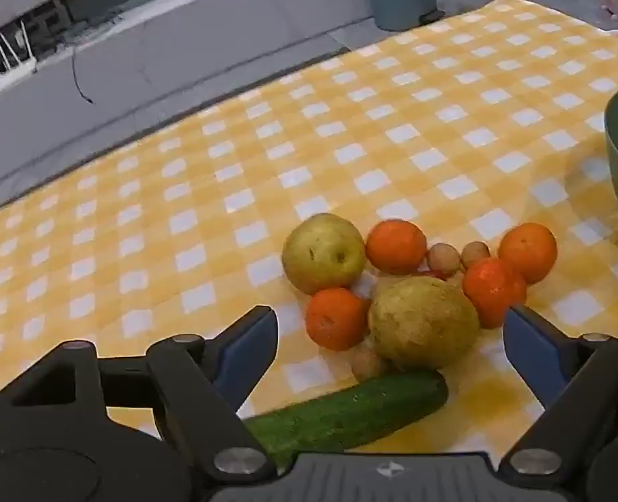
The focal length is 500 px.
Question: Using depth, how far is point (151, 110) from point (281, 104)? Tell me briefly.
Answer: approx 1268 mm

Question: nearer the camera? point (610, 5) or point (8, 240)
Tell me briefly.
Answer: Point (8, 240), by the look of it.

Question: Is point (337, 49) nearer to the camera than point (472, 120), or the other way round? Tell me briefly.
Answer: Point (472, 120), I think.

